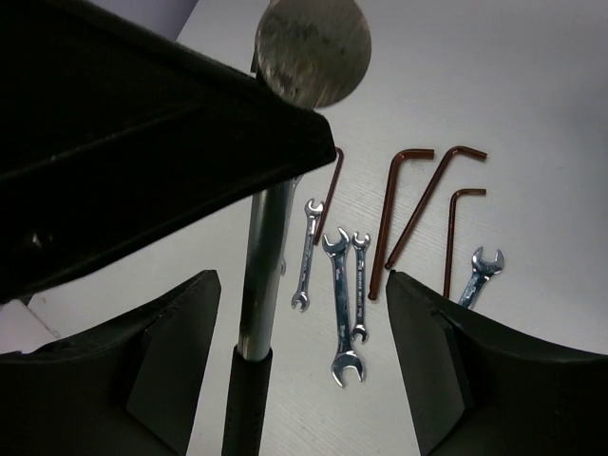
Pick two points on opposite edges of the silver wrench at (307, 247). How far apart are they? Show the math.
Real size ≈ 11.9 cm
Edges: (299, 305), (314, 206)
Size in the image = √((314 - 299)² + (305 - 206)²) = 100 px
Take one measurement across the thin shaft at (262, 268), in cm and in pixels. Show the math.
Real size ≈ 1.1 cm
Edges: (246, 266), (279, 271)
Size in the image = √((279 - 246)² + (271 - 266)²) = 33 px
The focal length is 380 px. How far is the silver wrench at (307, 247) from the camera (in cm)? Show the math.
Distance = focal length × real size / size in the image = 380 × 11.9 / 100 = 45.2 cm
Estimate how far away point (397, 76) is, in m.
0.464
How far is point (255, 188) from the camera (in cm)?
9.6
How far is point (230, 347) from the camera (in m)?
0.452
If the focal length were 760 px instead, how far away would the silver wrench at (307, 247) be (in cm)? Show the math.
Distance = focal length × real size / size in the image = 760 × 11.9 / 100 = 90.4 cm
